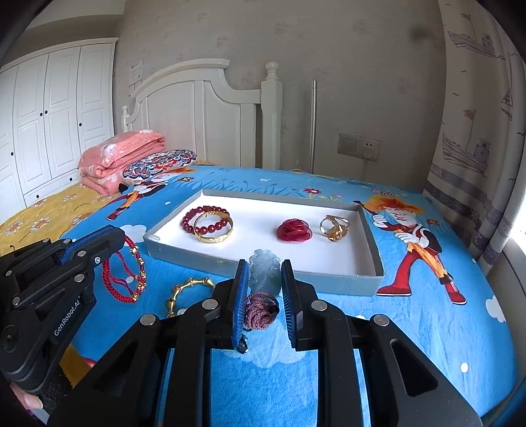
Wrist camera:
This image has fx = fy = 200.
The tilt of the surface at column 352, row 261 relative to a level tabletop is 3 deg.
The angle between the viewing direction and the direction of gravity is 61 deg.
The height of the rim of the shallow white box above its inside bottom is 2.8 centimeters.
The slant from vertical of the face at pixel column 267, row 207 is 60 deg.
